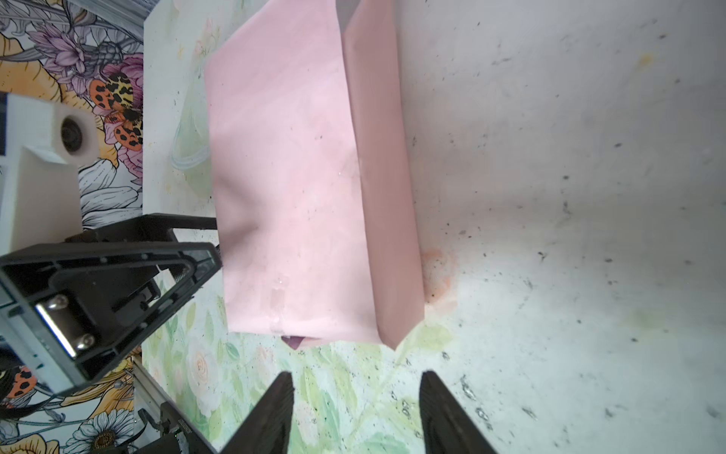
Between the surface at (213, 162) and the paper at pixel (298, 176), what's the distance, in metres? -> I get 0.093 m.
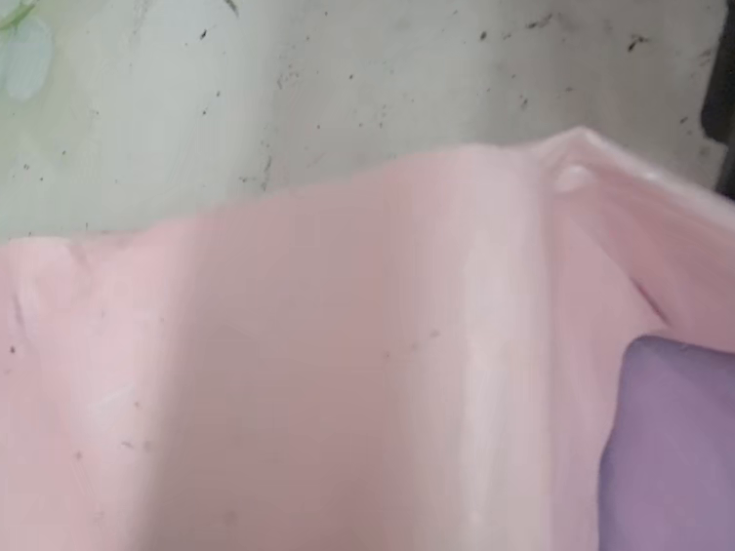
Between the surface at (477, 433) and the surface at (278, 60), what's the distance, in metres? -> I get 0.174 m.
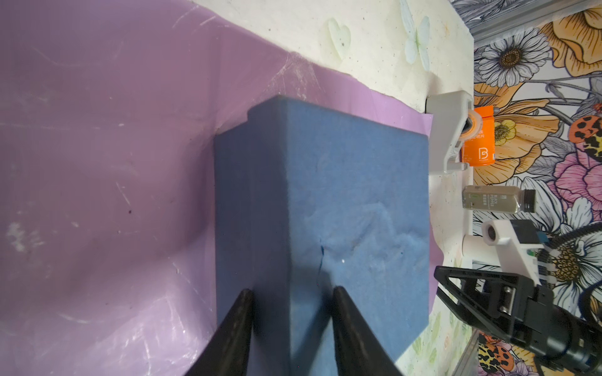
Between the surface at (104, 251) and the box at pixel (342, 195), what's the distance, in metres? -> I get 0.114 m.
